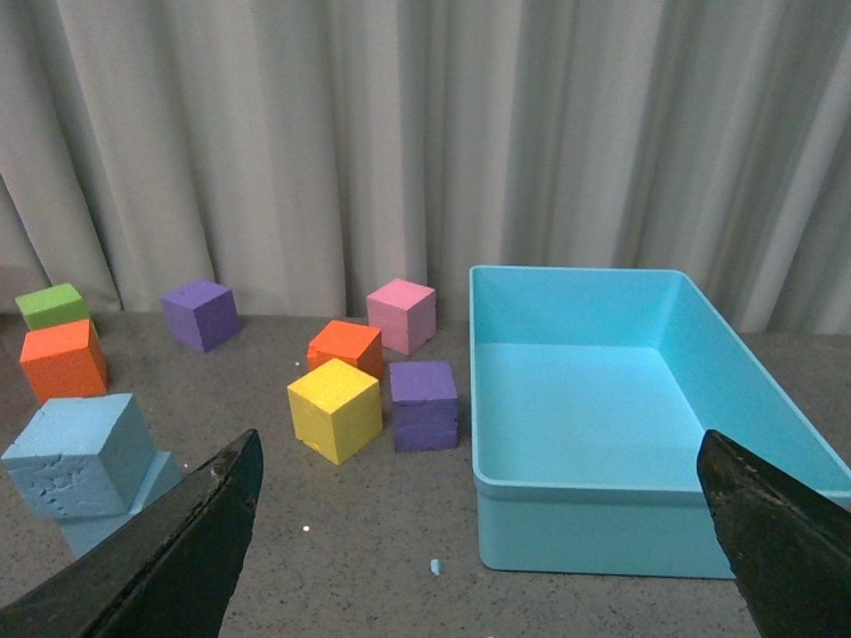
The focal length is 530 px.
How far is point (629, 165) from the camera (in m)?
0.614
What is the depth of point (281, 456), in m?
0.483
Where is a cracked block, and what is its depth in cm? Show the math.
Pixel: (77, 464)
Edge pixels: (74, 399), (83, 517)
Apparent size = sqrt((83 - 74)^2 + (517 - 399)^2) = 118 px
Actual size: about 7.9 cm
Distance = focal length * actual size / apparent size = 530 * 7.9 / 118 = 35.5 cm
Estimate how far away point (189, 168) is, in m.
0.626
